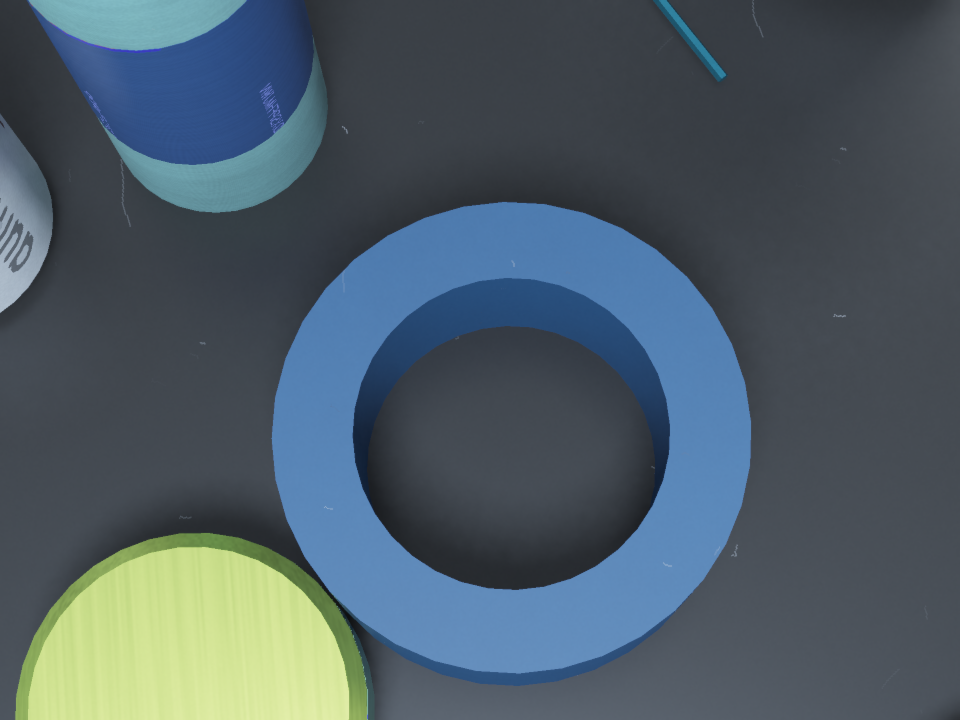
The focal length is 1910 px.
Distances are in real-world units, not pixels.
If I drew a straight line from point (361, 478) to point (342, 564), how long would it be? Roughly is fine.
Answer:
About 28 mm.
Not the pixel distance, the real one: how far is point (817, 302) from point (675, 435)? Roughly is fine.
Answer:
Around 79 mm.
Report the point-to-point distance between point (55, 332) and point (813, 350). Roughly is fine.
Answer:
Roughly 203 mm.
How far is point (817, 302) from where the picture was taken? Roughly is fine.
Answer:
That's 513 mm.
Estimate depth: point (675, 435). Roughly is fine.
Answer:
That's 457 mm.
